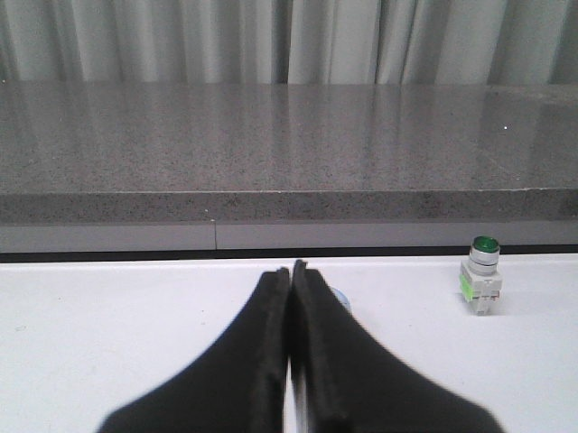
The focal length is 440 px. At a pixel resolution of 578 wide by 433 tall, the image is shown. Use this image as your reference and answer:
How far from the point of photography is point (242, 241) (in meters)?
0.562

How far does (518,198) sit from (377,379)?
532mm

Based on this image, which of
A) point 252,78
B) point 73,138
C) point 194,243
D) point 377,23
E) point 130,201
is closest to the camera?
point 130,201

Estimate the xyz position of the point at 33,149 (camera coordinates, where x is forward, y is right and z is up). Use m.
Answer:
(0.651, -0.373, 0.069)

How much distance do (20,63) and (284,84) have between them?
0.633 metres

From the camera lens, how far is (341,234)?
1.848 feet

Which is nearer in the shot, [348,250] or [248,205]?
[248,205]

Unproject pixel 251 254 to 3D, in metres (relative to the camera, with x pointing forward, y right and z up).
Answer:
(0.578, -0.050, -0.076)

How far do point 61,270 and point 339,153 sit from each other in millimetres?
394

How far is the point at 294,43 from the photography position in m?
1.056

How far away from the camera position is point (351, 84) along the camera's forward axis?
1.105m

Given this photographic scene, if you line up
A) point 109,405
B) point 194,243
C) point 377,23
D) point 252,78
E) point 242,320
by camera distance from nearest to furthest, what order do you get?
point 242,320 < point 109,405 < point 194,243 < point 377,23 < point 252,78

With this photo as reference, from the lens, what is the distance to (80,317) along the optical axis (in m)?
0.467

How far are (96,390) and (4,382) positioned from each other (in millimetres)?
83

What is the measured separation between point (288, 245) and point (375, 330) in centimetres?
16.4

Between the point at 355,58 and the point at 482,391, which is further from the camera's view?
the point at 355,58

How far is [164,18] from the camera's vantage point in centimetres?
105.3

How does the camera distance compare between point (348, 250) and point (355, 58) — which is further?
point (355, 58)

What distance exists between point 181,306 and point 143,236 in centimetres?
11.7

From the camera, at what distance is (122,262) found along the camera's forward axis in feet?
1.830

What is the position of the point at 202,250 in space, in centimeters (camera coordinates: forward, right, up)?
(57.2, -11.2, -7.0)

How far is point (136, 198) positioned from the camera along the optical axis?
1.708 feet

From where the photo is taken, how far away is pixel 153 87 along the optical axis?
1.052 m
